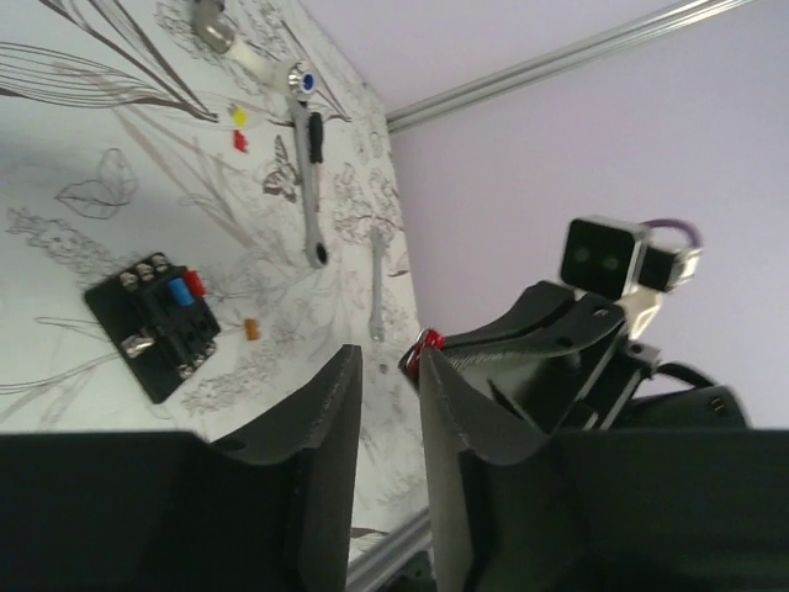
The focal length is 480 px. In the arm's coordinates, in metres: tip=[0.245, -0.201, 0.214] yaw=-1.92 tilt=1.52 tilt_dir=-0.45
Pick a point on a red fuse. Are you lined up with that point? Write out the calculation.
Red fuse: at (192, 280)
Going straight down, the gripper lands: left of the image
Error right in the image ≈ 0.065 m
Error up in the image ≈ 0.126 m
Image right, in the arm's axes = (cos(yaw), sin(yaw)) = (cos(-1.92), sin(-1.92)) = (-0.342, -0.940)
Image up, in the arm's axes = (-sin(yaw), cos(yaw)) = (0.940, -0.342)
Move = error right × image right + error up × image up = 0.065 × (-0.342, -0.940) + 0.126 × (0.940, -0.342) = (0.096, -0.104) m
Goal = tip + move = (0.245, -0.201) + (0.096, -0.104) = (0.341, -0.305) m
Distance to move = √(0.096² + (-0.104)²) = 0.142 m
Lined up (within 0.02 m)? 0.142 ≥ 0.02, so no
